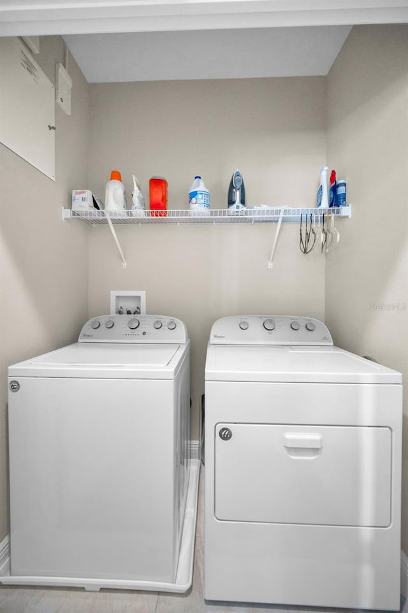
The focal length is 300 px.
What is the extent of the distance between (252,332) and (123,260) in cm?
101

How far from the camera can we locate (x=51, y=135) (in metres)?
1.60

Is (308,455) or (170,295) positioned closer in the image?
(308,455)

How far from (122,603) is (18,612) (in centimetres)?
39

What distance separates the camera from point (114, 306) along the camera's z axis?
2.12 metres

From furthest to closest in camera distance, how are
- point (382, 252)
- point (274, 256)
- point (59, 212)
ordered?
1. point (274, 256)
2. point (59, 212)
3. point (382, 252)

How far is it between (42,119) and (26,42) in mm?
305

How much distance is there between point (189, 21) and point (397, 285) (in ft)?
4.17

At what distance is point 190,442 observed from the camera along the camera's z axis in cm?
204

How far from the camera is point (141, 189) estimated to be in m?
2.06

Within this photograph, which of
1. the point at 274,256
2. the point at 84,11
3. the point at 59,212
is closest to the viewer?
the point at 84,11

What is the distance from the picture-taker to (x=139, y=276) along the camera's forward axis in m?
2.11

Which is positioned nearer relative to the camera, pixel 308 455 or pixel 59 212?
pixel 308 455

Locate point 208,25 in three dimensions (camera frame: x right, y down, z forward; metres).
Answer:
(0.01, -0.97, 1.04)

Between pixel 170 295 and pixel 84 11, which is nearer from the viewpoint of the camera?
pixel 84 11

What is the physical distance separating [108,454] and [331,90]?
95.1 inches

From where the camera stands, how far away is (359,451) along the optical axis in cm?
108

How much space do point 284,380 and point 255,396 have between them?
121 millimetres

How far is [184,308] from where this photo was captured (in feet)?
6.88

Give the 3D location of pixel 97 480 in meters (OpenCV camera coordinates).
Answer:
(-0.41, 0.68, 1.16)

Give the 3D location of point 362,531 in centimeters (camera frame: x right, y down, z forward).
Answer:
(58, 82, 109)

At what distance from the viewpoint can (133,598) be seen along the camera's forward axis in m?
1.18

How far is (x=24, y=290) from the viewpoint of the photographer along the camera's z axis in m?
1.41
